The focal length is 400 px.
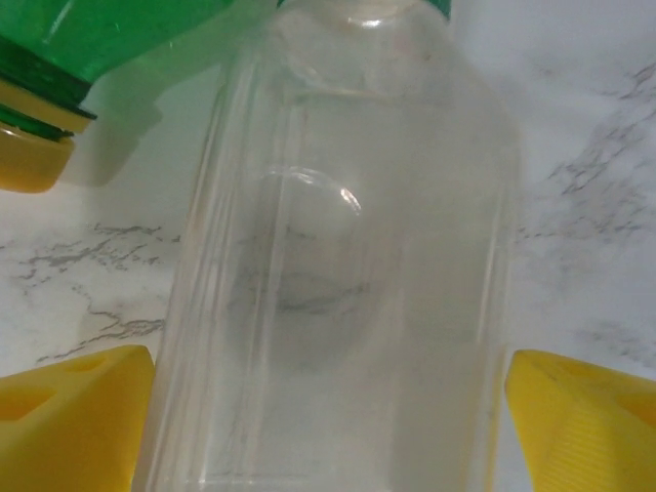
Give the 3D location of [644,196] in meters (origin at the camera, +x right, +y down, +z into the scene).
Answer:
(0.124, -0.019, 0.155)

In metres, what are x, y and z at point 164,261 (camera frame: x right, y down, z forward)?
(-0.042, 0.005, 0.102)

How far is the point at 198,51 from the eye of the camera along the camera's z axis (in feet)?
0.34

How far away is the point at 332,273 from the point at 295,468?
0.06 metres

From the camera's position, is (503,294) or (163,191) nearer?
(163,191)

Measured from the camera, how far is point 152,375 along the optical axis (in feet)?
0.31

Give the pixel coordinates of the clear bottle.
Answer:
[338, 256]

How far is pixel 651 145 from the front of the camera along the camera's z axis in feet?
0.51

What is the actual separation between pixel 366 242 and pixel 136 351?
0.07 metres

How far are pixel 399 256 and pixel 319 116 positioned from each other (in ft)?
0.16

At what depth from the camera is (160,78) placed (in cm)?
10.2

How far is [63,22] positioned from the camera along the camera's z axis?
0.07m

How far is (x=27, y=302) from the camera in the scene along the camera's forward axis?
0.09 m

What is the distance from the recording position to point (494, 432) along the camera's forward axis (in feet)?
0.44

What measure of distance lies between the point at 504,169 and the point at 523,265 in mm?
34

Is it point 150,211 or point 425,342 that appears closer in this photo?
point 150,211

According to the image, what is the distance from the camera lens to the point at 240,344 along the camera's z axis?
10.8cm
